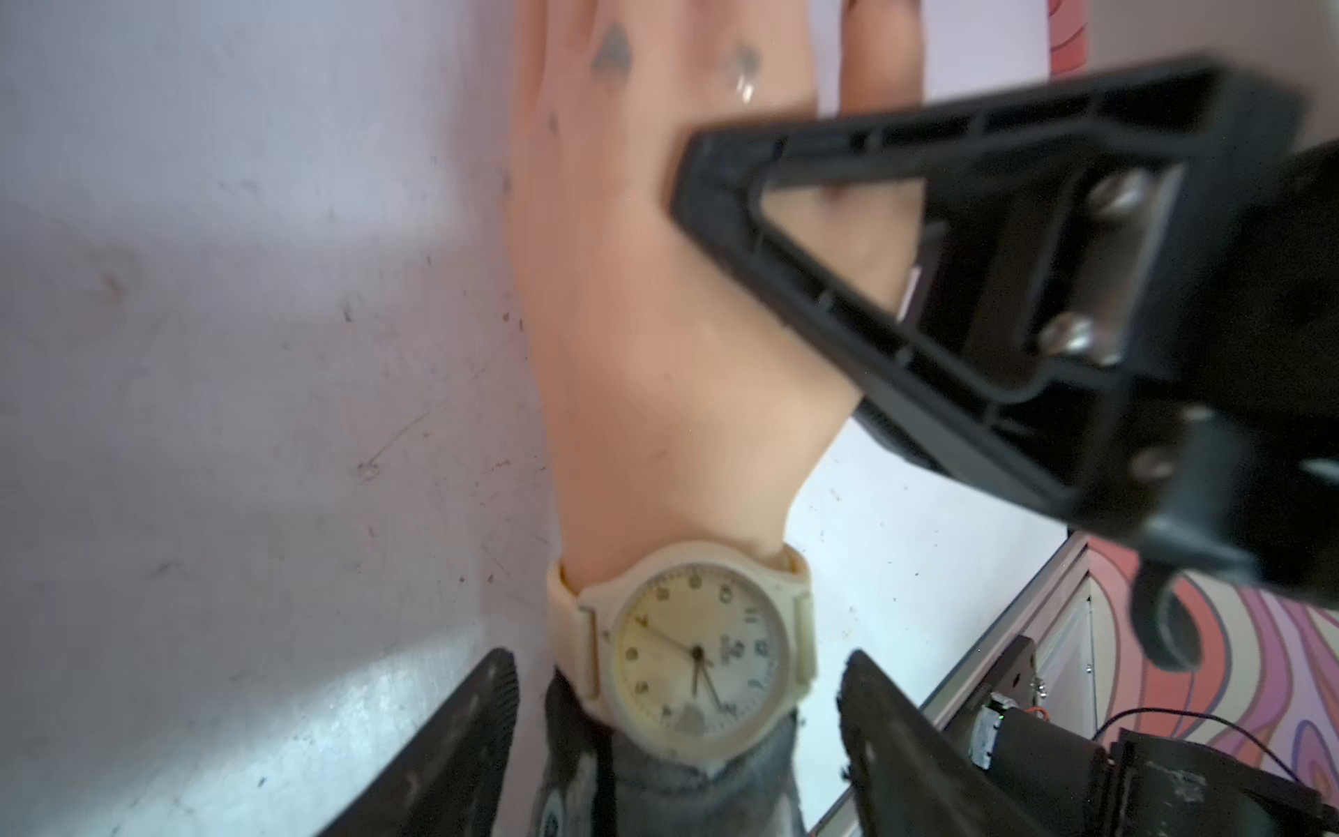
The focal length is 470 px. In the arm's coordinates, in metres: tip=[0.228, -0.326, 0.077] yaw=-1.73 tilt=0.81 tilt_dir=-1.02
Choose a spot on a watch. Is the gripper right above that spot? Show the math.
Watch: at (699, 651)
Where the gripper would land: (669, 677)
Gap right in the image ≈ 0.000 m
Gap up in the image ≈ 0.008 m
Image right, in the arm's axes = (cos(yaw), sin(yaw)) = (cos(-1.73), sin(-1.73)) = (-0.159, -0.987)
Image up, in the arm's axes = (-sin(yaw), cos(yaw)) = (0.987, -0.159)
Move = gap right × image right + gap up × image up = 0.000 × (-0.159, -0.987) + 0.008 × (0.987, -0.159) = (0.008, -0.001) m
Goal = tip + move = (0.228, -0.326) + (0.008, -0.001) = (0.236, -0.327) m
Distance to move = √(0.008² + (-0.001)²) = 0.008 m
Lined up (within 0.02 m)? 0.008 < 0.02, so yes
